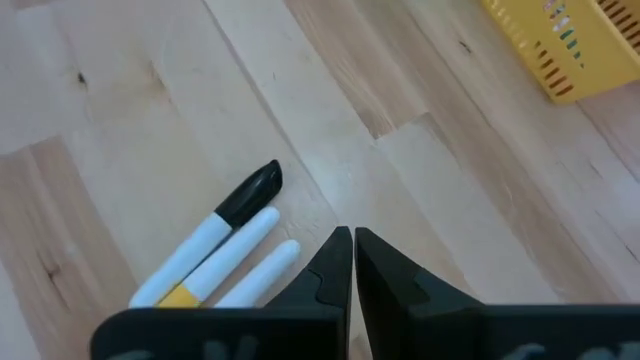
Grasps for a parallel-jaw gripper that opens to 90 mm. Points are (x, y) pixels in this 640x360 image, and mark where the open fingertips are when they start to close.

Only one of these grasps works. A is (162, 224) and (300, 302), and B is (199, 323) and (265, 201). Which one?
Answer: A

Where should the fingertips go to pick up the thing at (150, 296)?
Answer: [[187, 205], [294, 299]]

